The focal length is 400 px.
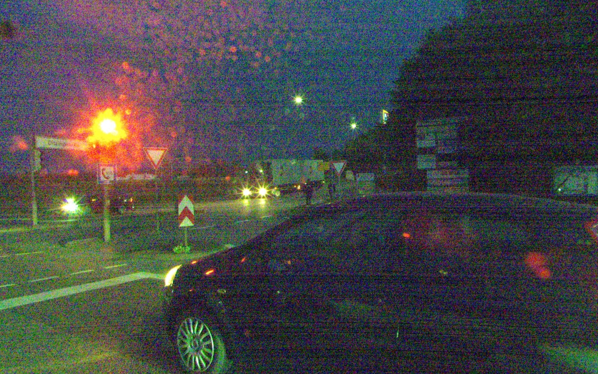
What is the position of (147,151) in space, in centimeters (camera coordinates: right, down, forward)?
(-513, -114, 1359)

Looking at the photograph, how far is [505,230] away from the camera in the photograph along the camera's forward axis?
2.17 meters

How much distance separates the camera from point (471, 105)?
959 inches

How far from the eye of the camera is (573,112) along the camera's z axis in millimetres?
20768

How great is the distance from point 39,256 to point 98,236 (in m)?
4.36

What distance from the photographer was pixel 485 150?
20328 millimetres

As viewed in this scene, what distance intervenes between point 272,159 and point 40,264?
35.5m

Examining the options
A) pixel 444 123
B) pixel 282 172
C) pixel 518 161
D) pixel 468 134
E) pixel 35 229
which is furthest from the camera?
pixel 282 172

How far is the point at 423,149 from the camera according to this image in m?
31.3

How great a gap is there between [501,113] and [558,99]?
2.84m

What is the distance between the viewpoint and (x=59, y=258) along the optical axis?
30.7 ft

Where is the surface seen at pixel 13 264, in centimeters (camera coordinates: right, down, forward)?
(-610, 159, 857)

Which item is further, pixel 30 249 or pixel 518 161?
pixel 518 161

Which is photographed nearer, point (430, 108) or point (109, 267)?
point (109, 267)

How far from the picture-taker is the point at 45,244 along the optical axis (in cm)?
1203

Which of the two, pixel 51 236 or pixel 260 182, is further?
pixel 260 182

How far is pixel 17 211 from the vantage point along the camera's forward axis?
93.8ft

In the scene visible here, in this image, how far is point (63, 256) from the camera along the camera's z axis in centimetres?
958

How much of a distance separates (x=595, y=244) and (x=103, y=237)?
12.9 meters

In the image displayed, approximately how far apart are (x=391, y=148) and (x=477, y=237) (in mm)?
27537

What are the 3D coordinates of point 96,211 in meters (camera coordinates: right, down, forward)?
(-12.38, 1.44, 24.55)

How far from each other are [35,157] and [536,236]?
65.4ft

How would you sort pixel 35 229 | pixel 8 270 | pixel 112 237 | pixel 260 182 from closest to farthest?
pixel 8 270 < pixel 112 237 < pixel 35 229 < pixel 260 182
